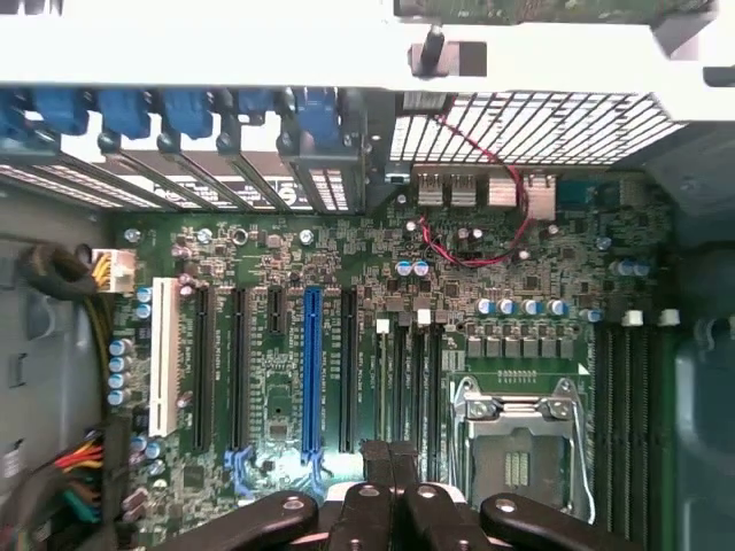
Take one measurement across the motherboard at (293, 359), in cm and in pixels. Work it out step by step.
Physical size ≈ 27.2 cm
Edge pixels: (113, 370), (596, 343)
Size in the image = √((596 - 113)² + (370 - 343)²) = 484 px
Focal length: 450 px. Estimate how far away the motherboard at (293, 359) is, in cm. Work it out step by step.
Distance = focal length · physical size / size in the image = 450 · 27.2 / 484 = 25.3 cm
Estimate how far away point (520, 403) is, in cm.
25.1
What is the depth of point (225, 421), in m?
0.256
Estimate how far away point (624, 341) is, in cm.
25.4
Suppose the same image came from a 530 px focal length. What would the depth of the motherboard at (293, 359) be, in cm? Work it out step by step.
Distance = focal length · physical size / size in the image = 530 · 27.2 / 484 = 29.8 cm
